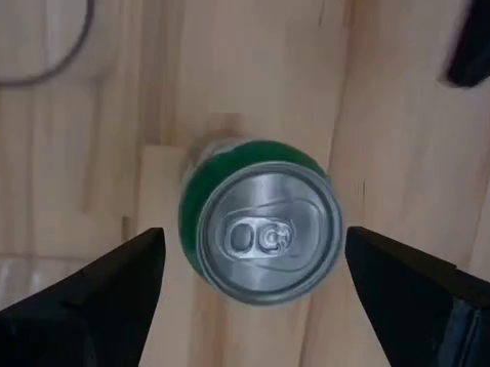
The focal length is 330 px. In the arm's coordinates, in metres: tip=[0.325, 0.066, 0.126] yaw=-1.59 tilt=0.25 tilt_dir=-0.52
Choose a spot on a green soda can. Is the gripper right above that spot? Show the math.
Green soda can: pixel (261, 216)
Where the gripper would land: (248, 237)
Offset right in the image ≈ 0.005 m
Offset up in the image ≈ 0.007 m
Image right, in the arm's axes = (cos(yaw), sin(yaw)) = (cos(-1.59), sin(-1.59)) = (-0.019, -1.000)
Image up, in the arm's axes = (-sin(yaw), cos(yaw)) = (1.000, -0.019)
Move = offset right × image right + offset up × image up = 0.005 × (-0.019, -1.000) + 0.007 × (1.000, -0.019) = (0.007, -0.005) m
New position = tip + move = (0.325, 0.066) + (0.007, -0.005) = (0.332, 0.061) m
Length of the move = √(0.007² + (-0.005)²) = 0.009 m
Lined up (within 0.02 m)? 0.009 < 0.02, so yes
